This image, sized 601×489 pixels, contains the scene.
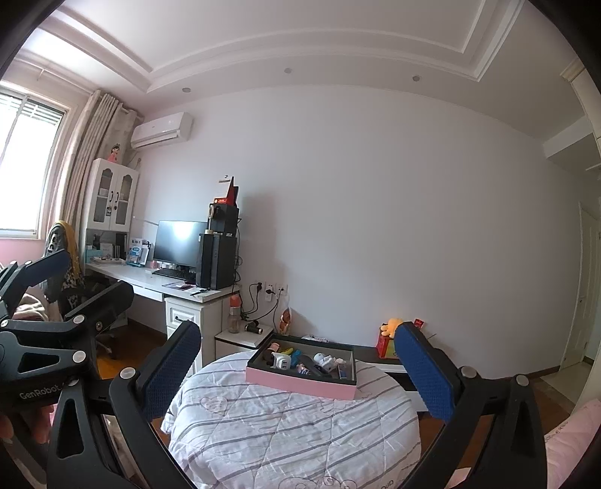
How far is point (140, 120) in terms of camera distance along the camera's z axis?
2.013 metres

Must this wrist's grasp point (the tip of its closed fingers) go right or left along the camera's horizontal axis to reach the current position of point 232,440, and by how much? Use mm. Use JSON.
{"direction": "left", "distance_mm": 112}

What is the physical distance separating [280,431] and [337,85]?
7.486ft

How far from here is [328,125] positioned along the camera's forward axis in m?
1.629

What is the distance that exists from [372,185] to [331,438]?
1582 mm

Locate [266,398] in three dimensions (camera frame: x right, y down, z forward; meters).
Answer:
(-0.067, 0.321, 0.459)

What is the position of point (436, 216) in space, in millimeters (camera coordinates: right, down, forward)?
(1045, -306, 1473)

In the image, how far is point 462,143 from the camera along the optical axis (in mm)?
1409

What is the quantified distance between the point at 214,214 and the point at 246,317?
0.798 m

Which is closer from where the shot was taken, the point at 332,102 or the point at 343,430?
the point at 343,430

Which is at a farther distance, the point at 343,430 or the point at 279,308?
the point at 279,308

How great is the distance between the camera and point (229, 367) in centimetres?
57.0

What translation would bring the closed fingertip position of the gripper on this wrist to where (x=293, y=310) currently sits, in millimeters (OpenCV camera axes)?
(-17, 344, 1532)

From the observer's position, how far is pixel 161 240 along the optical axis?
1.722m

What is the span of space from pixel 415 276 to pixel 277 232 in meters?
1.055

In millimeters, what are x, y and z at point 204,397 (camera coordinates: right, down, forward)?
(-201, 306, 413)

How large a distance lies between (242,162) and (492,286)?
7.556 feet

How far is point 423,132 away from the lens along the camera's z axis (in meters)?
1.481

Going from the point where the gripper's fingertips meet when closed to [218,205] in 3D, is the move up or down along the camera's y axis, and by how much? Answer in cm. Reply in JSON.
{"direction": "up", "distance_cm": 39.3}

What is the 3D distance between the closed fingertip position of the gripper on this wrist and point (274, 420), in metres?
0.390

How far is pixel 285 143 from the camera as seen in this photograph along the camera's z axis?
5.555 ft

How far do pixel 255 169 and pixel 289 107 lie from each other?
650 millimetres

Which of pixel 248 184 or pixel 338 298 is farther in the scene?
pixel 248 184

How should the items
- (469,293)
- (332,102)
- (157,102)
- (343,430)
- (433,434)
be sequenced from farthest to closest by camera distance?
(157,102), (332,102), (469,293), (433,434), (343,430)

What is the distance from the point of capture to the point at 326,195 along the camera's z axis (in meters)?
1.626

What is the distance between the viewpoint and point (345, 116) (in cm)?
160.4

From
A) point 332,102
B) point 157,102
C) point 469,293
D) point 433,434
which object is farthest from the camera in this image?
point 157,102
